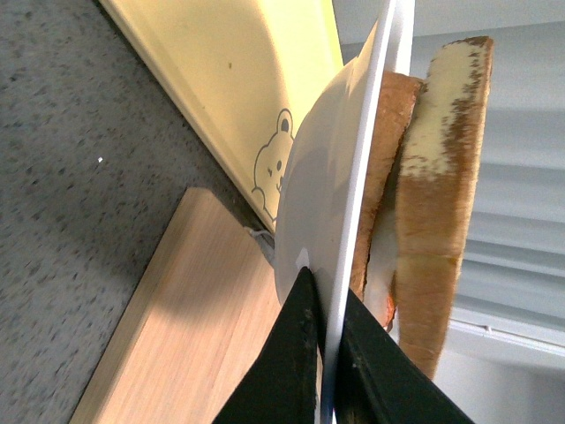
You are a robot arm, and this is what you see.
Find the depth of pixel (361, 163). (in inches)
Approximately 2.9 in.
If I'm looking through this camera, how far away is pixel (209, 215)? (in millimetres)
206 mm.
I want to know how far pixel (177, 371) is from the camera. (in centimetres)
Estimated at 19.2 cm.
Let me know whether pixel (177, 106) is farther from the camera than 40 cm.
No.
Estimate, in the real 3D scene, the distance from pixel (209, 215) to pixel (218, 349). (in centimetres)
Best guess: 9.0 cm.
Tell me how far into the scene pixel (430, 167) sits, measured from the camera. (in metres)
Roughly 0.097 m from the viewpoint.
